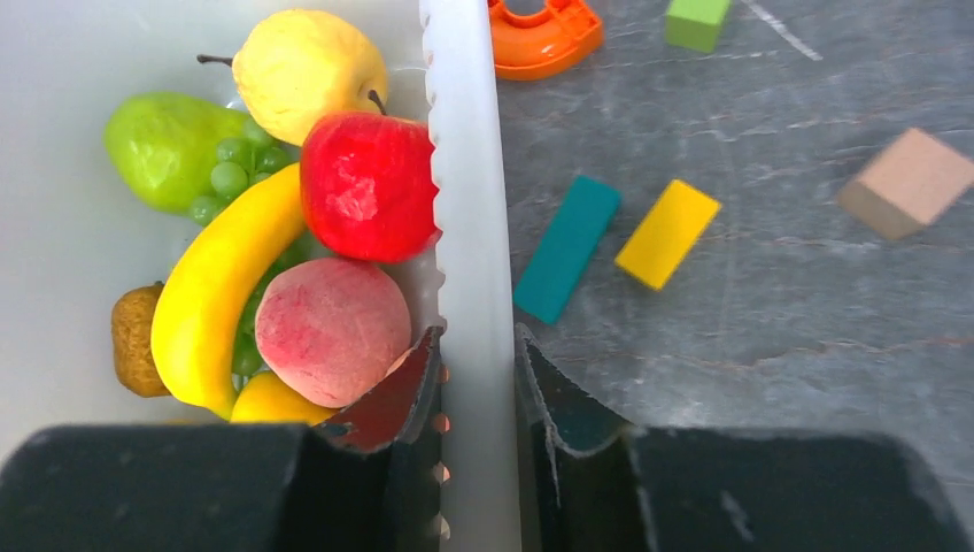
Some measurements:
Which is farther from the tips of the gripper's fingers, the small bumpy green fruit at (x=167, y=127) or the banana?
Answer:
the small bumpy green fruit
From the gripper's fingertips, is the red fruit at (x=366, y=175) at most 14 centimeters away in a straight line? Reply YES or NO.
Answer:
YES
